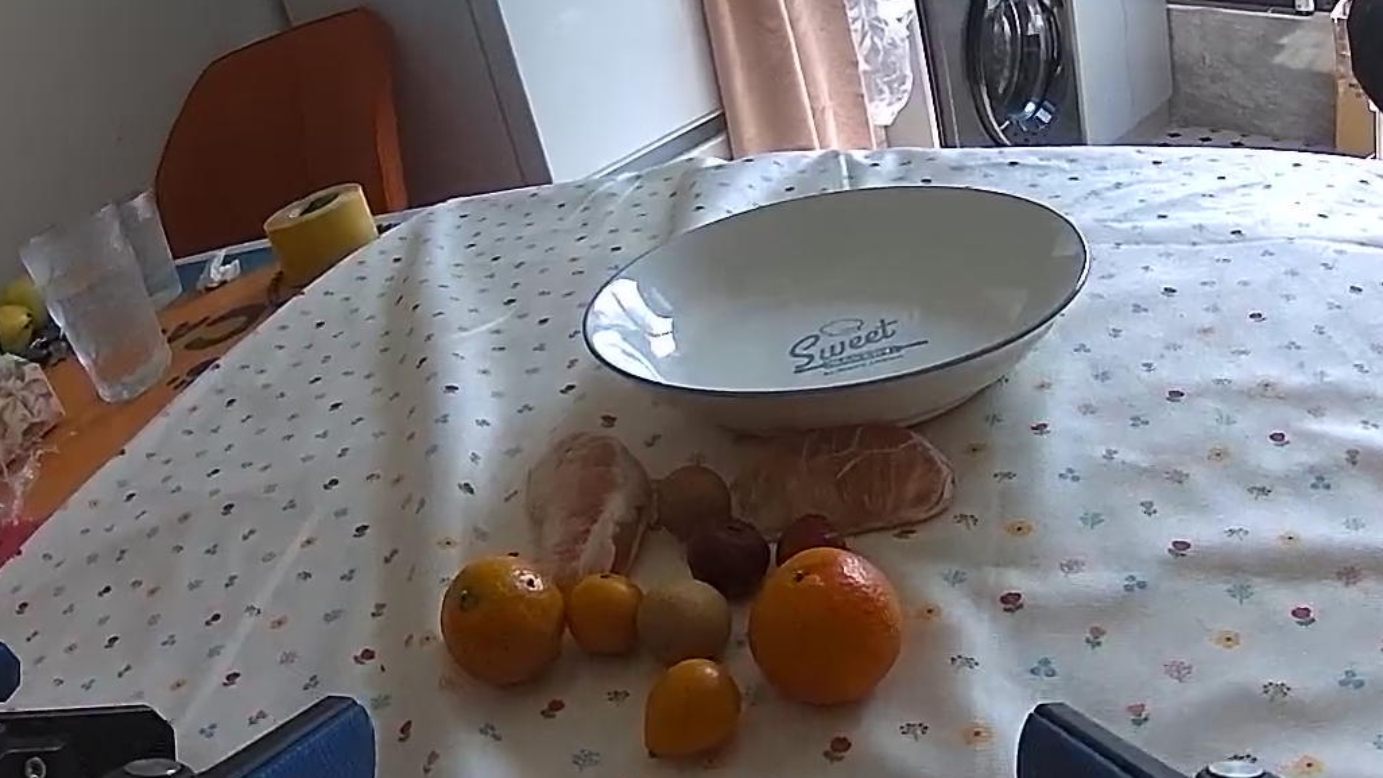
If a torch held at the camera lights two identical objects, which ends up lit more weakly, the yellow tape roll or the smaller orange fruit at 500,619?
the yellow tape roll
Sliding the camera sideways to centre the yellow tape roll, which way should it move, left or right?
left
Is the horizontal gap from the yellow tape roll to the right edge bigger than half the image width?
yes
